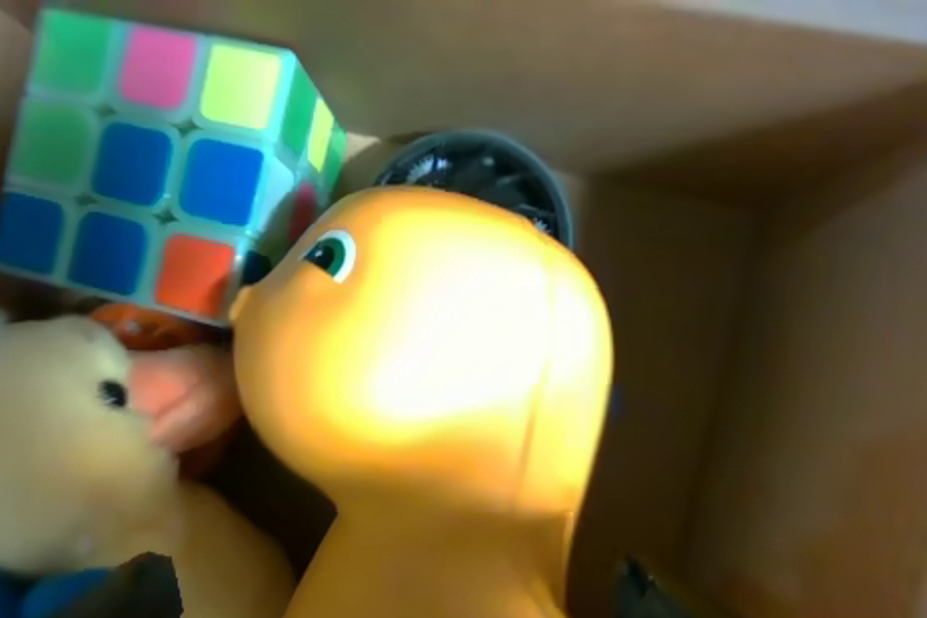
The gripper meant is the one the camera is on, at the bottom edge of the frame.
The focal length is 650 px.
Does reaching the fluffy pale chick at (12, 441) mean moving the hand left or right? left
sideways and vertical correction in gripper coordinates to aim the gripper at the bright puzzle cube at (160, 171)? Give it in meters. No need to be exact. 0.04 meters to the left, then 0.05 meters up
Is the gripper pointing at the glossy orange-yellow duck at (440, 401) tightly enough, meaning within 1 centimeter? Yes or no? no
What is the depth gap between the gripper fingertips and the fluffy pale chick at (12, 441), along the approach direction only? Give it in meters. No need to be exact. 0.03 meters
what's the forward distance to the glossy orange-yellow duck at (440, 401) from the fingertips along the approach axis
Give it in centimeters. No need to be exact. 2 centimeters
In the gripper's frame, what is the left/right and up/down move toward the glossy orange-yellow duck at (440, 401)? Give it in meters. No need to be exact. 0.01 meters to the right, then 0.02 meters up
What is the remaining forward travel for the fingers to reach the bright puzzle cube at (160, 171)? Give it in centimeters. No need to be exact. 6 centimeters
